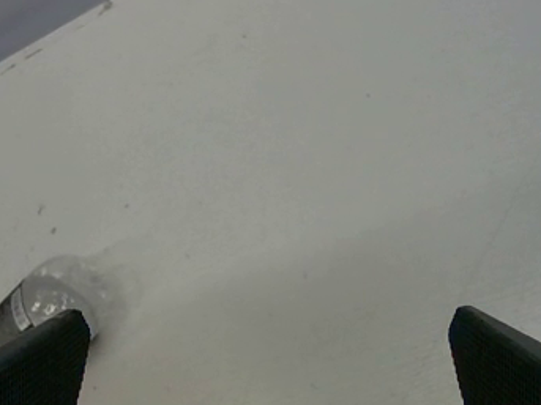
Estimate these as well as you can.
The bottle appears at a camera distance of 41.3 centimetres.
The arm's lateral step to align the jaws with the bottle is 13.9 centimetres left.
